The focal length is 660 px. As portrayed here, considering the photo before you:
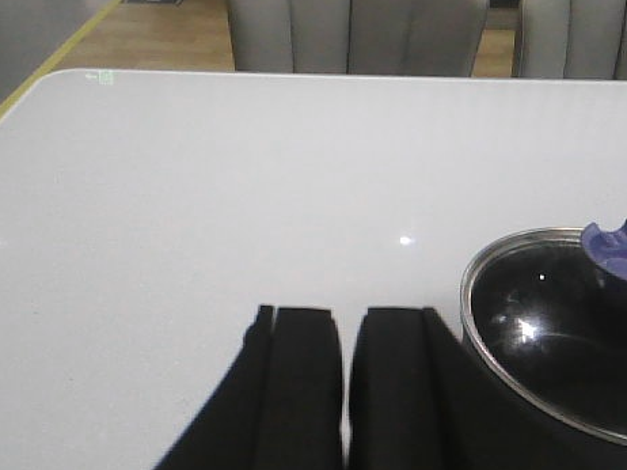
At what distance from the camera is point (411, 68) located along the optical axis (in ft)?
4.260

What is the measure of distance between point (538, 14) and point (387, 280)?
0.834 m

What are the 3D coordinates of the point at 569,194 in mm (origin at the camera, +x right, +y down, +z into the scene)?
(248, -39, 635)

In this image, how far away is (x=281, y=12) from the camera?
1242mm

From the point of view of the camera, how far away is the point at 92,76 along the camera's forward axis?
0.837m

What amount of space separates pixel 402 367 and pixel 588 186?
0.607 meters

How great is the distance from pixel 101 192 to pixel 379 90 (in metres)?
0.372

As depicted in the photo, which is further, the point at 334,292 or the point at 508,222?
the point at 508,222

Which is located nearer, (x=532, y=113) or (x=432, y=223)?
(x=432, y=223)

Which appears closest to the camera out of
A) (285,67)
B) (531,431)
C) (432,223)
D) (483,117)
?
(531,431)

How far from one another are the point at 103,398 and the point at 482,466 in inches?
15.62

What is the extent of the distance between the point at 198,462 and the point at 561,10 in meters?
1.292

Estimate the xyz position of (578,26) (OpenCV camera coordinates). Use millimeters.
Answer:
(511, -401, 1245)

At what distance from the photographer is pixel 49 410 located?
0.430 m

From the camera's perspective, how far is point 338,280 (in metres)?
0.530

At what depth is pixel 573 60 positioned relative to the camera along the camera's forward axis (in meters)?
1.275

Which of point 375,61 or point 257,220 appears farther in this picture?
point 375,61

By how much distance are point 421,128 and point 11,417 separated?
1.637 feet

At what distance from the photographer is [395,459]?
0.087 m

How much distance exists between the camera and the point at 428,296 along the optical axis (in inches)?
20.23

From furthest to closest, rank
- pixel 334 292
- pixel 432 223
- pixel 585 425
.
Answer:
pixel 432 223, pixel 334 292, pixel 585 425

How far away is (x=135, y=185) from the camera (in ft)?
2.098

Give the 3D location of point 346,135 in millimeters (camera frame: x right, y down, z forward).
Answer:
(37, -110, 727)
